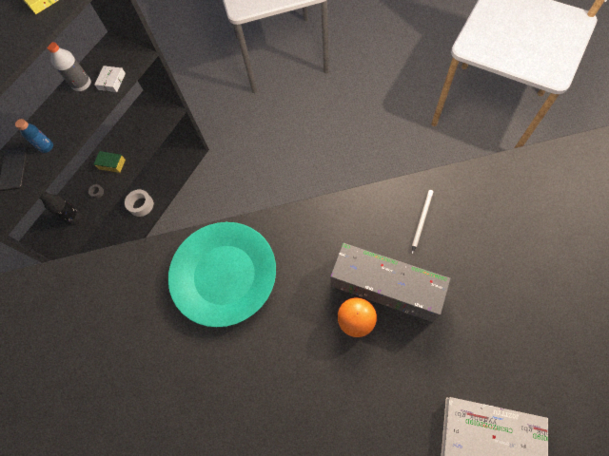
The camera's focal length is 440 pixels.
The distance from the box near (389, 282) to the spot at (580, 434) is 0.406 m.
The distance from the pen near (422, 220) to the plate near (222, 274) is 0.423 m.
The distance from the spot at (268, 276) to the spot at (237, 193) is 1.200 m.
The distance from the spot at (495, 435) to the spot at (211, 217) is 1.505 m.
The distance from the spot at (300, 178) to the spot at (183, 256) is 1.184 m.
